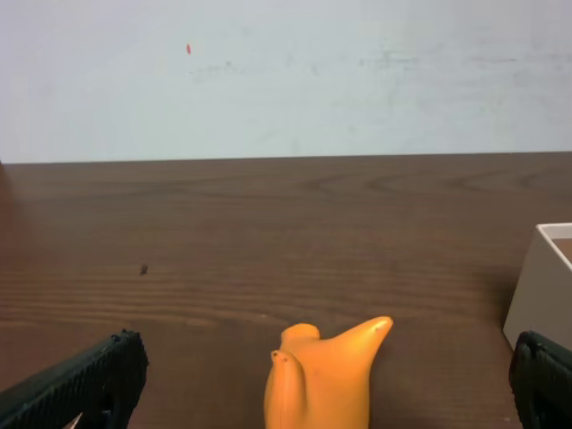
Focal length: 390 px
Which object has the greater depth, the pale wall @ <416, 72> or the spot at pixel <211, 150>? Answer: the spot at pixel <211, 150>
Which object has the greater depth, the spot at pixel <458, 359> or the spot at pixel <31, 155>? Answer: the spot at pixel <31, 155>
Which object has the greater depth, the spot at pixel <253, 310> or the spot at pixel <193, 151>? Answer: the spot at pixel <193, 151>
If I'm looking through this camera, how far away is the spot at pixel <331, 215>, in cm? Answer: 46.1 centimetres
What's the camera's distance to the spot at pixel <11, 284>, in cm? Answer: 39.9 centimetres
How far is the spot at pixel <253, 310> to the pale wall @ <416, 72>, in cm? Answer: 40.3 centimetres
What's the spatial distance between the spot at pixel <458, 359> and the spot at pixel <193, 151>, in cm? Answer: 49.1 centimetres
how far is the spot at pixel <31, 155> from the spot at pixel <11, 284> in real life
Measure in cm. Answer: 33.9 centimetres
